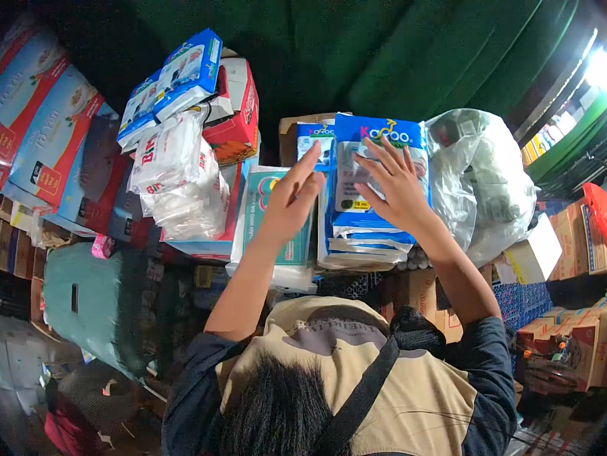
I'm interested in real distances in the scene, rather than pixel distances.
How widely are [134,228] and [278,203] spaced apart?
2.922 ft

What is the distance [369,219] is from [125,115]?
2.405ft

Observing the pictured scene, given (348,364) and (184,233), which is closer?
(348,364)

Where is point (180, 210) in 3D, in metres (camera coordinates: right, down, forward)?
(-0.295, -0.042, 0.505)

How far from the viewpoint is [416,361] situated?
227 mm

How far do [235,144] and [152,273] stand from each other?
688mm

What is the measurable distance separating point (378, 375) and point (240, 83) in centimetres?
68.1

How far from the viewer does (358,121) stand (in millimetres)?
380

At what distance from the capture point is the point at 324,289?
1357 millimetres

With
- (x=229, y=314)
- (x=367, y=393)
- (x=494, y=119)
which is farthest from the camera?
(x=494, y=119)

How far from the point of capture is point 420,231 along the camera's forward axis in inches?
12.48

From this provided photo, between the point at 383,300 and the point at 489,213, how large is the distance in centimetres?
81.1

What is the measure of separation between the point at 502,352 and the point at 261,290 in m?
0.377

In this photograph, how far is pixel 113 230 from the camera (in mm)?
715

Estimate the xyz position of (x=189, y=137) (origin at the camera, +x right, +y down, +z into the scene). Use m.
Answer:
(-0.252, -0.197, 0.441)

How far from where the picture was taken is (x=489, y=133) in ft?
1.654

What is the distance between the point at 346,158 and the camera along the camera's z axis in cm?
38.3

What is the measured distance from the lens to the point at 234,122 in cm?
54.0

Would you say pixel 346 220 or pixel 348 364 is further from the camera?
pixel 346 220

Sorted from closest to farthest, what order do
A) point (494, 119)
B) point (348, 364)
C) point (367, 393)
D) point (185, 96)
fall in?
point (367, 393) < point (348, 364) < point (185, 96) < point (494, 119)

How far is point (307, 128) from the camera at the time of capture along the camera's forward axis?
0.804m

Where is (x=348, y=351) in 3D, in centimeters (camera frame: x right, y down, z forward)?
(5.4, 15.1, 25.3)

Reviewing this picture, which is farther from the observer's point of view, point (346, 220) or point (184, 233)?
point (184, 233)
